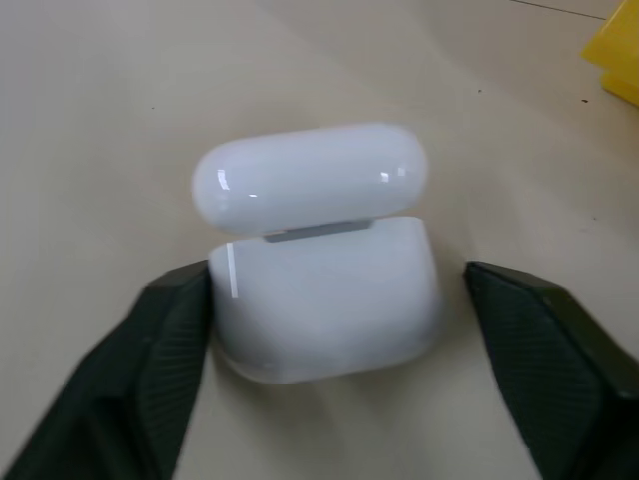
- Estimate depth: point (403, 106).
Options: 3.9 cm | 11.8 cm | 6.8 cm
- 11.8 cm
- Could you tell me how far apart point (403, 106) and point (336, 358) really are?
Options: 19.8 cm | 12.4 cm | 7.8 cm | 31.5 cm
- 7.8 cm
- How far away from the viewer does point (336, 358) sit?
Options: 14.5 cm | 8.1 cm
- 8.1 cm
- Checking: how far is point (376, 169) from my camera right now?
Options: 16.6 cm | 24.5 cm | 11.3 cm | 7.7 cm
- 7.7 cm
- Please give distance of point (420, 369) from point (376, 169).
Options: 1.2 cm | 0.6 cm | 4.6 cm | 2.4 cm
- 4.6 cm
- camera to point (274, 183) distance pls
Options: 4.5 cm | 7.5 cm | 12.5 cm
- 7.5 cm
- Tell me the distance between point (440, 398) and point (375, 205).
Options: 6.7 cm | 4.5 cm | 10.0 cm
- 4.5 cm
